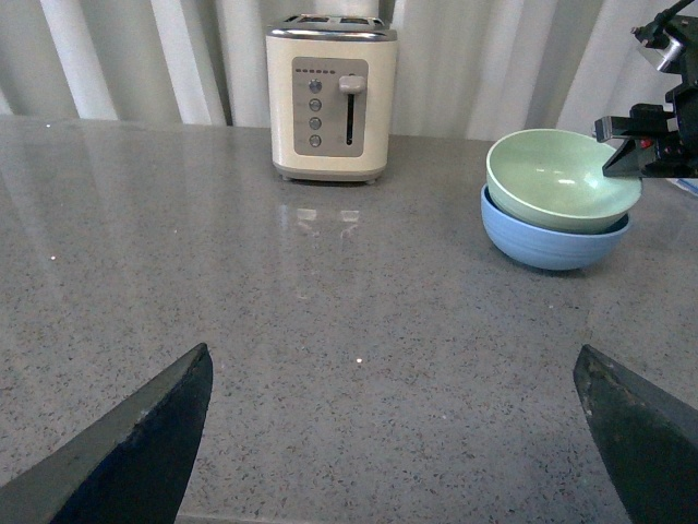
How far do the fingertips need to slide left or right to match up with the green bowl at column 558, row 180? [m] Tell me briefly.
Just about 0.210 m to the right.

Along the direction of approach, how far does the green bowl at column 558, row 180 lie ahead of the tips? [m] Tell me briefly.
Estimated 0.357 m.

